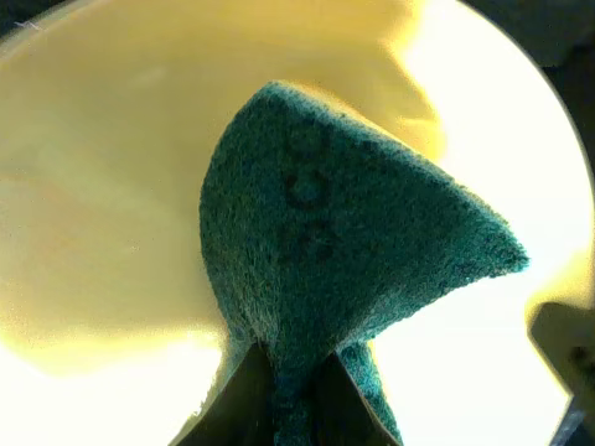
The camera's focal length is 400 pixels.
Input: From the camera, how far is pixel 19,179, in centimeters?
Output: 7.9 cm.
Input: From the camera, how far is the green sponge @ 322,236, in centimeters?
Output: 8.1 cm.
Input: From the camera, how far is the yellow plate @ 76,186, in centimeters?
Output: 8.4 cm.
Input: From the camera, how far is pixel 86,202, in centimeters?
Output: 8.5 cm.
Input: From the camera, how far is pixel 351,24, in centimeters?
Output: 9.9 cm.
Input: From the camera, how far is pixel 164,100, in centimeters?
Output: 8.7 cm.
